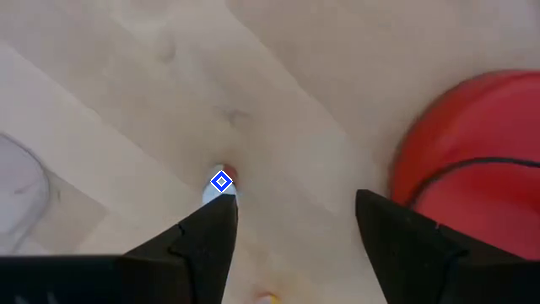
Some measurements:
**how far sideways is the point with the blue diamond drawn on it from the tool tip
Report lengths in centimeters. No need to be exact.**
Left by 4 centimetres.

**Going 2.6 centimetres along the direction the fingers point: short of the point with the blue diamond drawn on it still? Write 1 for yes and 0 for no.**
1

